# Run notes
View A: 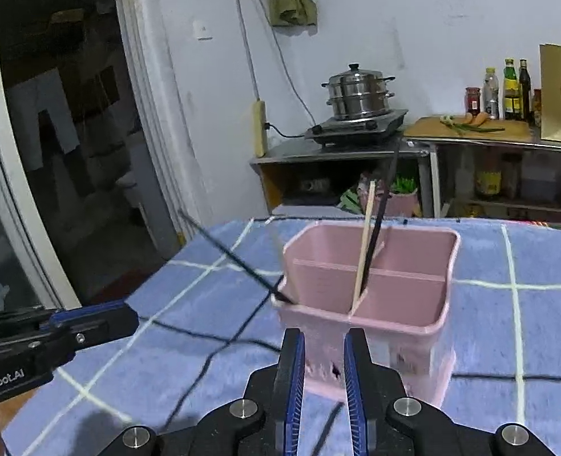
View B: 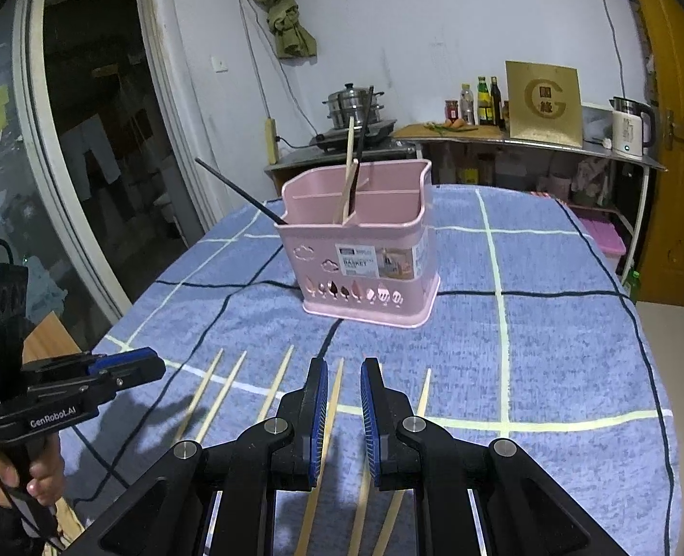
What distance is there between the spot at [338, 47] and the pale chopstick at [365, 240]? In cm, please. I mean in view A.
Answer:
156.3
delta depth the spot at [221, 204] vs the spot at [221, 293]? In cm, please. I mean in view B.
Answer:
82.6
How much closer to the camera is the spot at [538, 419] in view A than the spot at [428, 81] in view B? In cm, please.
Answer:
103.4
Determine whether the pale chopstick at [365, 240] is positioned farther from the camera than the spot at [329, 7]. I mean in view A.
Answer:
no
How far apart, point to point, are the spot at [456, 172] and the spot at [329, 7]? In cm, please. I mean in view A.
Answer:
99.7
